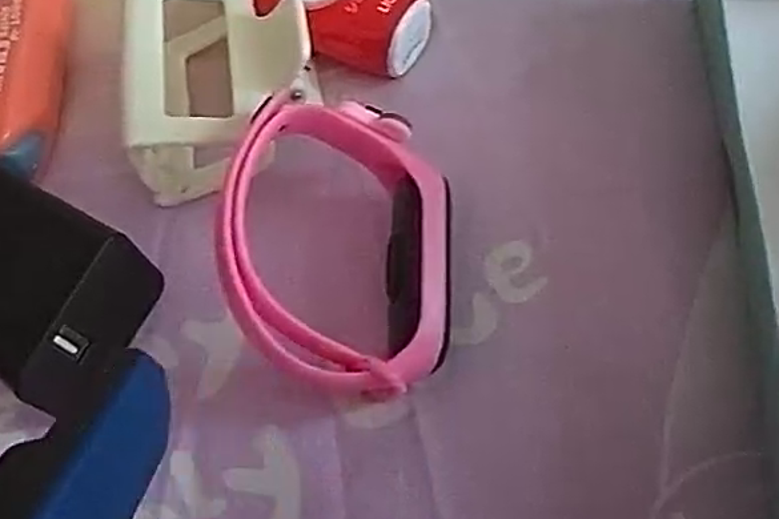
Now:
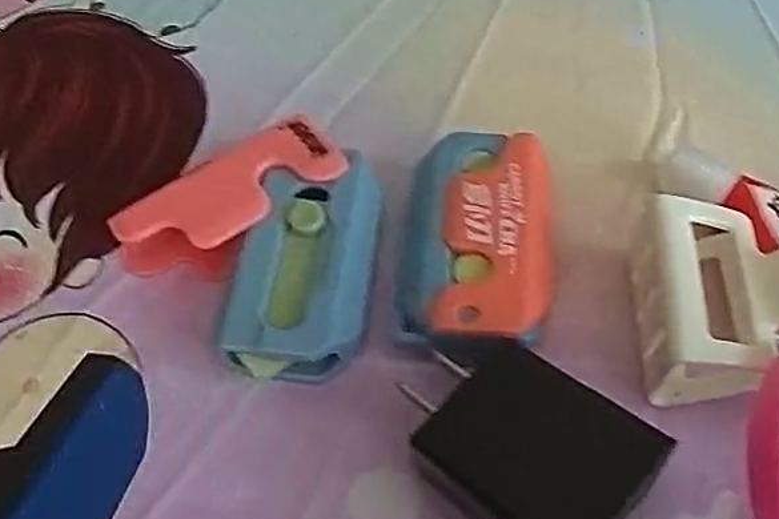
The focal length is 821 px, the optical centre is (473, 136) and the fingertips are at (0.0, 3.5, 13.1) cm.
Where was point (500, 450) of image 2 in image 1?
out of view
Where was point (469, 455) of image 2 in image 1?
out of view
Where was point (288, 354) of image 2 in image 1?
out of view
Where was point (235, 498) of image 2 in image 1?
out of view
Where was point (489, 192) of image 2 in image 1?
out of view
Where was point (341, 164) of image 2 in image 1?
out of view
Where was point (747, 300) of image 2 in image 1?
[233, 69]
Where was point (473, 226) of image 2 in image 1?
out of view
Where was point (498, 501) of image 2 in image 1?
out of view
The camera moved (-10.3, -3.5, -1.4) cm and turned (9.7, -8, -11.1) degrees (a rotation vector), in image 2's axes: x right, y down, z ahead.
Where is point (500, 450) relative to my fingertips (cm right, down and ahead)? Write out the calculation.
Match in image 1: out of view, so can't triangulate
Depth ~ 17.7 cm
Right of the camera ~ 0.6 cm
Down from the camera ~ 7.1 cm
Offset = (right, down, depth) - fingertips = (0.6, 7.1, 17.7) - (0.0, 3.5, 13.1) = (0.6, 3.6, 4.6) cm
Would closing now pinch that exact spot? no
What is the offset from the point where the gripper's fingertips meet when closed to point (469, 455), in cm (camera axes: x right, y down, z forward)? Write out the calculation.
Match in image 1: out of view, so can't triangulate
Depth ~ 17.6 cm
Right of the camera ~ -0.1 cm
Down from the camera ~ 7.2 cm
Offset = (right, down, depth) - fingertips = (-0.1, 7.2, 17.6) - (0.0, 3.5, 13.1) = (-0.1, 3.7, 4.5) cm
Would closing now pinch that exact spot? no
